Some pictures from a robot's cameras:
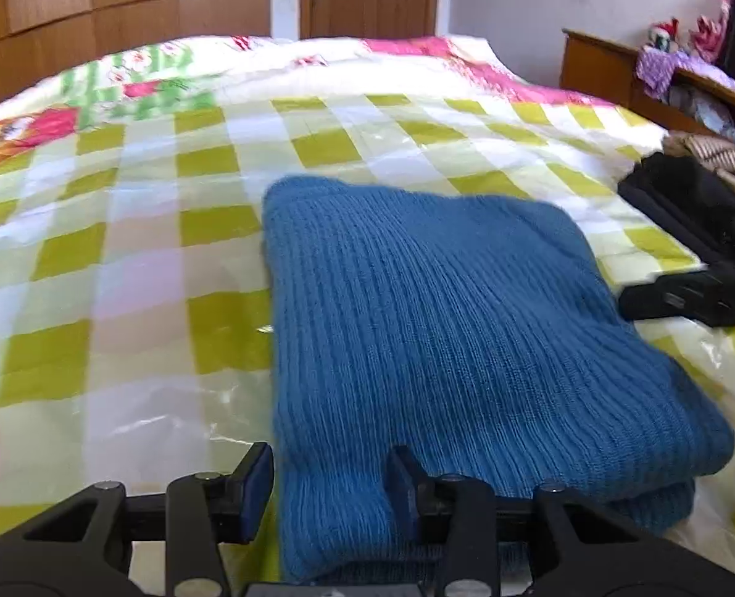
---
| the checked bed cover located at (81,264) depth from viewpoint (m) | 0.27 |
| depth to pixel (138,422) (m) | 0.18 |
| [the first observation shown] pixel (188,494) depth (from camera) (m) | 0.08 |
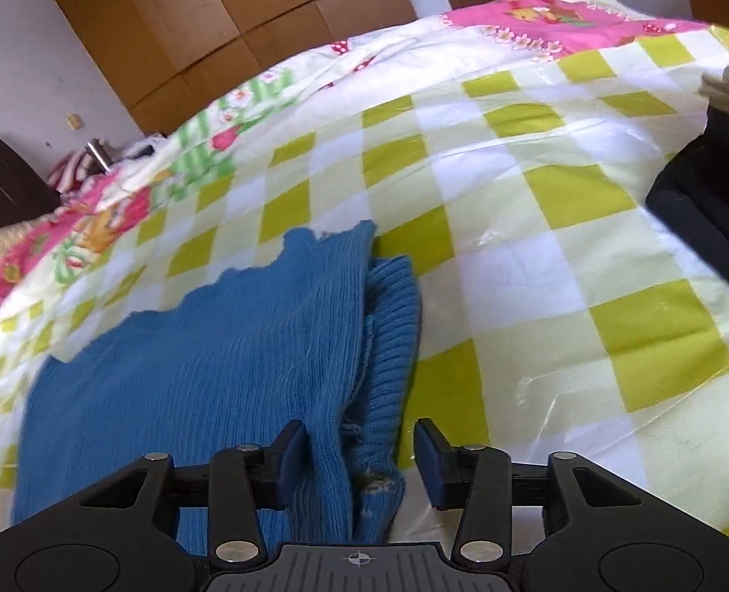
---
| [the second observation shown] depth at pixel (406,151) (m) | 0.33 |
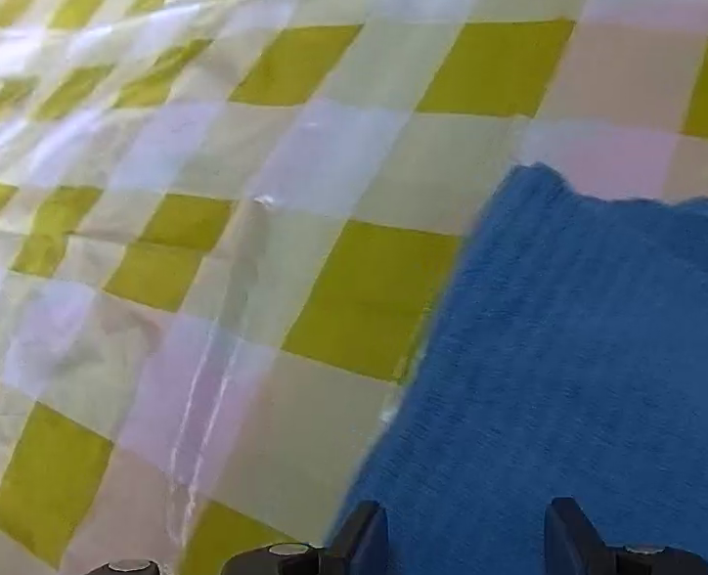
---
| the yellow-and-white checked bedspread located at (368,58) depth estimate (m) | 0.33 |
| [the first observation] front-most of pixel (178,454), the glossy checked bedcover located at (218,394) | pixel (178,454) |
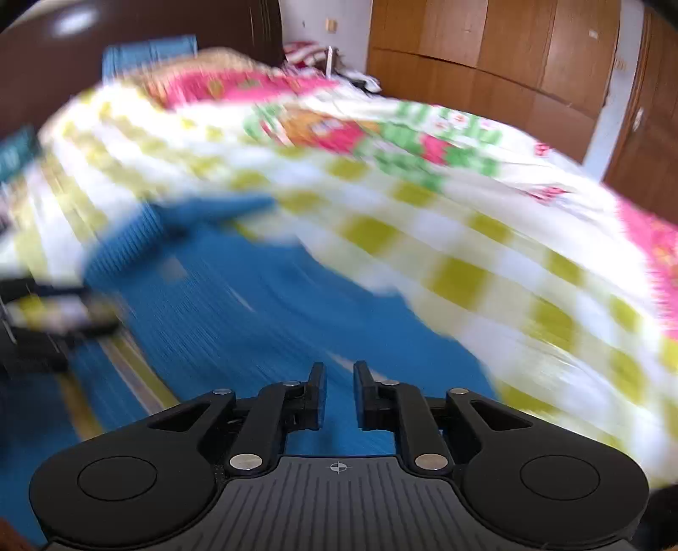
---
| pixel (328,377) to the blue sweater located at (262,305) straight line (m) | 0.08 |
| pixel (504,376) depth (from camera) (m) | 0.23 |
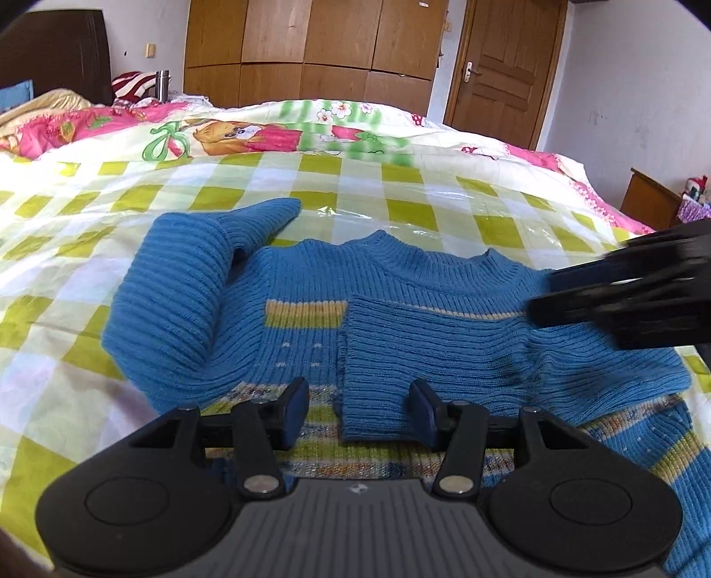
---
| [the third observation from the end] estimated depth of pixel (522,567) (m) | 0.16 |
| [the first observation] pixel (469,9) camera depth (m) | 2.47 |
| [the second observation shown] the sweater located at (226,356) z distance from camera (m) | 0.21 |
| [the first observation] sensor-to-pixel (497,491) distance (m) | 0.14 |
